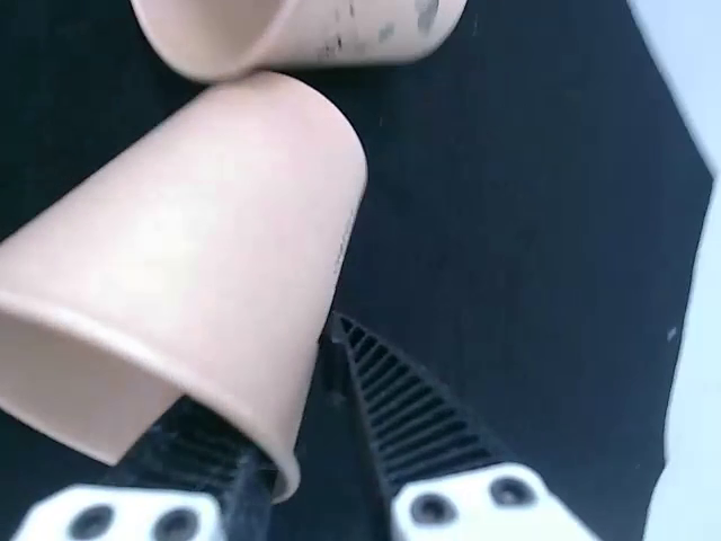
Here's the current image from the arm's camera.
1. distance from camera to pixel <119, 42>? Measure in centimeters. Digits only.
15.4
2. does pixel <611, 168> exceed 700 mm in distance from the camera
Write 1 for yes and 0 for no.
0
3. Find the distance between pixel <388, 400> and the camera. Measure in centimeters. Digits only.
10.1
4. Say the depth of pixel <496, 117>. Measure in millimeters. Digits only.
273
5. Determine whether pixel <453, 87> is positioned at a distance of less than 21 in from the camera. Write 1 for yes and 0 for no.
1
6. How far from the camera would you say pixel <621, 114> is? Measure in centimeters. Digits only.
36.9
